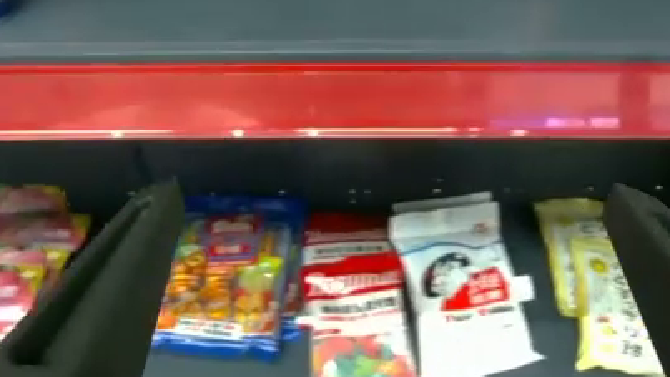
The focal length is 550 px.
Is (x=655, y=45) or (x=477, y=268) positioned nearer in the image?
(x=655, y=45)

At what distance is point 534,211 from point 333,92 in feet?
1.810

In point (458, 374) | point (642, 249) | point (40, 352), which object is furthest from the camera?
point (458, 374)

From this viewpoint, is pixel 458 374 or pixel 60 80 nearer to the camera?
pixel 60 80

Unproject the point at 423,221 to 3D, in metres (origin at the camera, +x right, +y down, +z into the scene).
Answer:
(0.110, 0.043, 0.680)

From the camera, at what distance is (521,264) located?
2.324ft

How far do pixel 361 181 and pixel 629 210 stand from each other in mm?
643

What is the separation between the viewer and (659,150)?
71.4cm

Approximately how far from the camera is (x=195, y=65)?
0.302 meters

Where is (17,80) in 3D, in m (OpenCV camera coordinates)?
(-0.172, -0.058, 0.307)

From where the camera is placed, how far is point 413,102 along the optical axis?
0.986 feet

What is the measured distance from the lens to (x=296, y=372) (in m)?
0.602

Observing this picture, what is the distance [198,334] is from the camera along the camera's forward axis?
61.0 centimetres

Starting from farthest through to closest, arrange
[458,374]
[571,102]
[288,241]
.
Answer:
[288,241]
[458,374]
[571,102]

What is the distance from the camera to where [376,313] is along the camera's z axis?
0.618 metres

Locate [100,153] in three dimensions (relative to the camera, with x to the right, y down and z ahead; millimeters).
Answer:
(-316, -45, 754)

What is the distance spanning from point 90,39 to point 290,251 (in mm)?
419

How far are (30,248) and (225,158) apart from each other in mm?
278

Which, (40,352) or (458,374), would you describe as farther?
(458,374)

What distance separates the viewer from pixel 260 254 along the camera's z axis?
0.686m

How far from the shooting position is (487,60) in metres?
0.297

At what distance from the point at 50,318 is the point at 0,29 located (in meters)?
0.309

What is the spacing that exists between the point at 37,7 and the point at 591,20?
337mm
